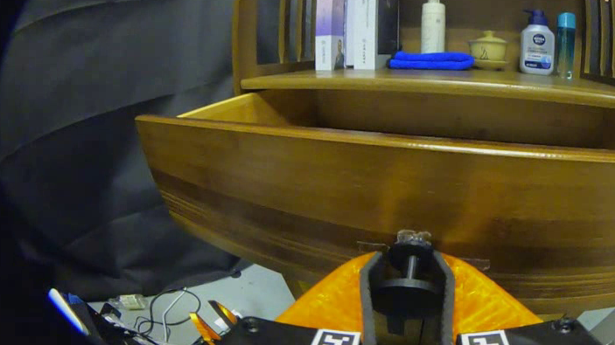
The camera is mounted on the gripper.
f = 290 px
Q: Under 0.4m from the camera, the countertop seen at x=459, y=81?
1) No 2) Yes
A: 2
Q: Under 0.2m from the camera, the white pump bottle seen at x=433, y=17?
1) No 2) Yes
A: 1
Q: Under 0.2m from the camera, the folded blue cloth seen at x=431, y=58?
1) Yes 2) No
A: 2
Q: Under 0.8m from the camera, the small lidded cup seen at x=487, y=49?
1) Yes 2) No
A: 1
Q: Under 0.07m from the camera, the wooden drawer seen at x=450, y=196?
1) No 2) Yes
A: 1
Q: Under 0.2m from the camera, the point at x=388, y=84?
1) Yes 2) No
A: 2
